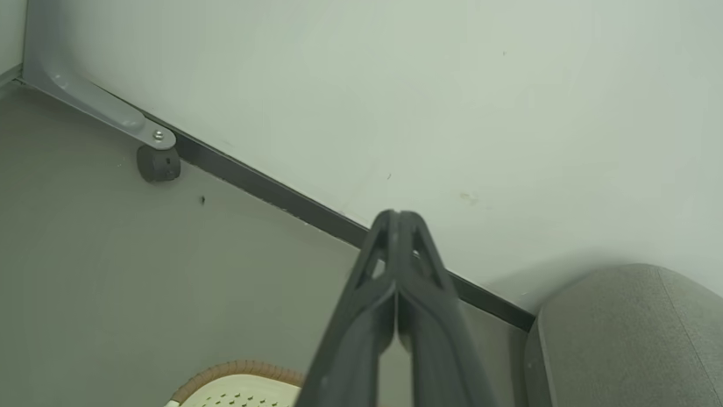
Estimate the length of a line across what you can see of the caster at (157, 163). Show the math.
Real size ≈ 6.5 cm
Edge pixels: (137, 163), (180, 163)
Size in pixels = 180 − 137 = 43 px
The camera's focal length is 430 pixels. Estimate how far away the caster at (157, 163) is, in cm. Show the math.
Depth = focal length × real size ÷ size in pixels = 430 × 6.5 ÷ 43 = 65.0 cm
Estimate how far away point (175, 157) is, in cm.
64.5
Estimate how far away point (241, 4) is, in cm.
53.9
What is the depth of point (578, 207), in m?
0.703
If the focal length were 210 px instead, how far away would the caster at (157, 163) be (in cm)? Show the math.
Depth = focal length × real size ÷ size in pixels = 210 × 6.5 ÷ 43 = 31.7 cm
